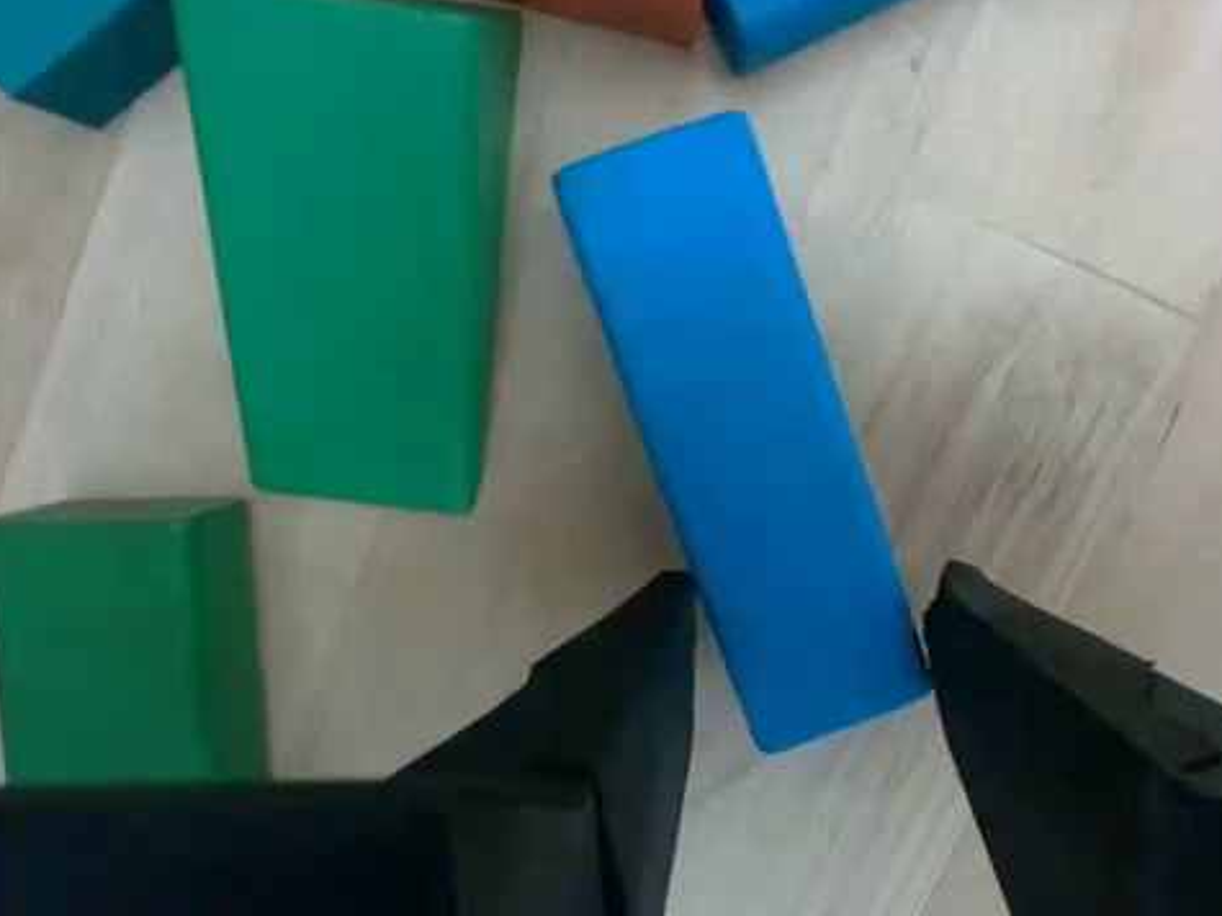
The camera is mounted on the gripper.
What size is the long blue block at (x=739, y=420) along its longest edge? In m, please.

around 0.074 meters

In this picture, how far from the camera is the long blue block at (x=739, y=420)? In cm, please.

9.7 centimeters or so.

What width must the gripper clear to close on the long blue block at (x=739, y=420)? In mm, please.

Roughly 23 millimeters.

